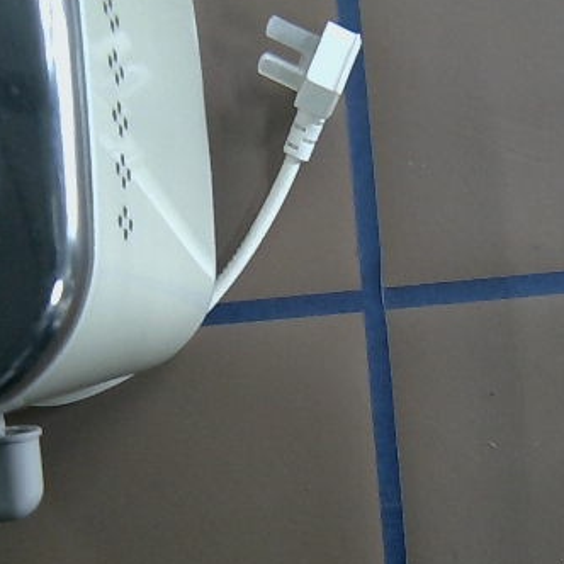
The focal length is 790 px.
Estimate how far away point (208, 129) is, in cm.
34.6
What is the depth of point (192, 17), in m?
0.34
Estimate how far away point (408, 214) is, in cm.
34.6
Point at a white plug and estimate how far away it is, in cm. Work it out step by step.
Location: (321, 70)
Endpoints: (258, 68), (339, 101)
Size in pixels = sqrt((339 - 258)^2 + (101 - 68)^2) = 87 px
Physical size: about 3.6 cm
Distance = focal length * physical size / size in pixels = 790 * 3.6 / 87 = 32.7 cm
